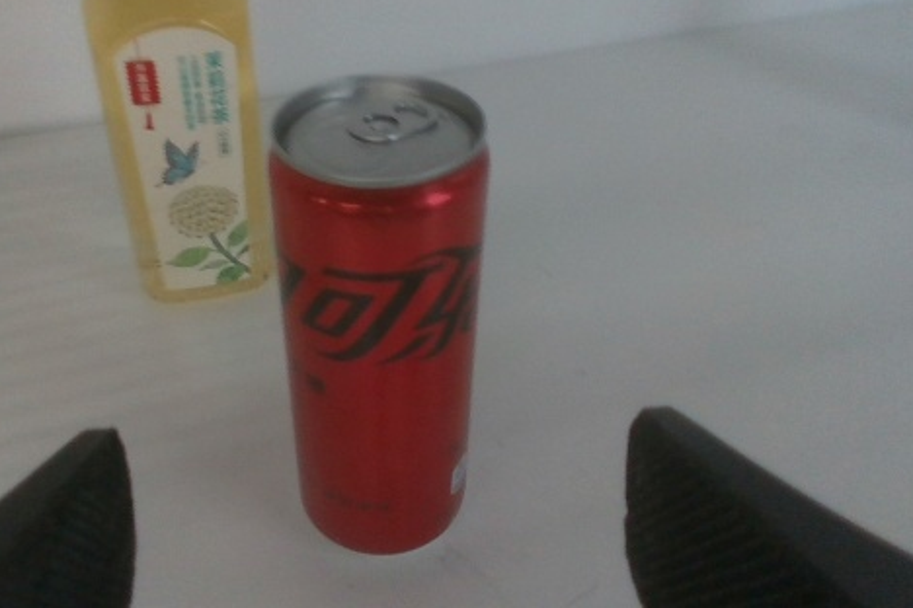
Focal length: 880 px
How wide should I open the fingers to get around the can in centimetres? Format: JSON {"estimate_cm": 5.2}
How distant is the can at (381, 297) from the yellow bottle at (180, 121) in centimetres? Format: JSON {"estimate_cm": 15.5}
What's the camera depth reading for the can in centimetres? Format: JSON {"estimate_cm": 21.9}
